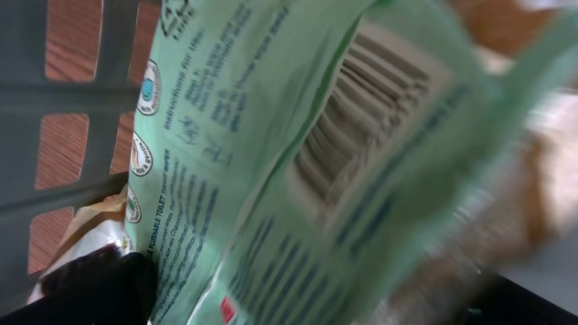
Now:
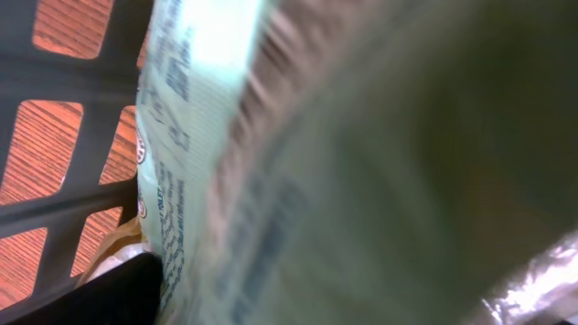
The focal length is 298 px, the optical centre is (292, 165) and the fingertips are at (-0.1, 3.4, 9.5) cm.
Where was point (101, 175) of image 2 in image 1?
[110, 167]
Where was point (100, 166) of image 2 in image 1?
[107, 161]
